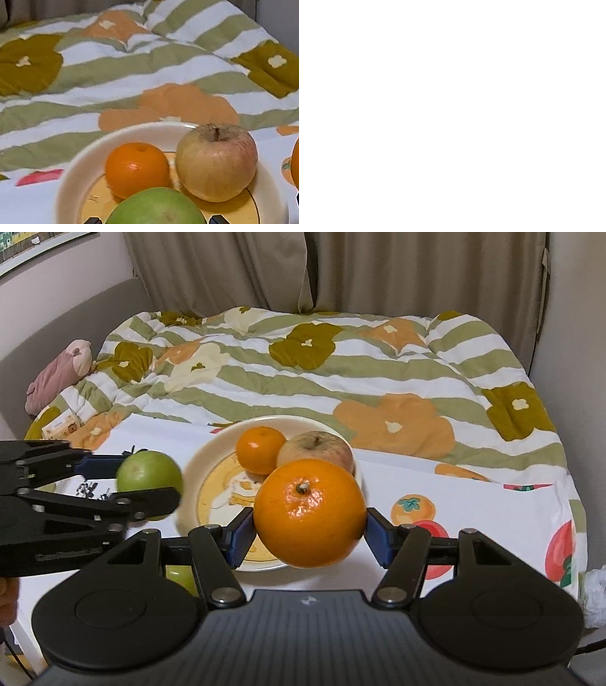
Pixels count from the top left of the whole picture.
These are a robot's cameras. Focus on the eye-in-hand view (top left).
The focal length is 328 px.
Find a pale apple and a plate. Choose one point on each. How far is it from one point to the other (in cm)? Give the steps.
Pale apple: at (216, 166), depth ≈ 26.0 cm
Plate: at (68, 192), depth ≈ 28.5 cm
Offset in the image plane ≈ 13.0 cm
Depth offset = 28.5 - 26.0 = 2.5 cm
Distance = √(offset in the image plane² + depth offset²) = √(13.0² + 2.5²) = 13.2 cm
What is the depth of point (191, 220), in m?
0.136
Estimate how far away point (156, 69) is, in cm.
78.7
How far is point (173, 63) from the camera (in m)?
0.795
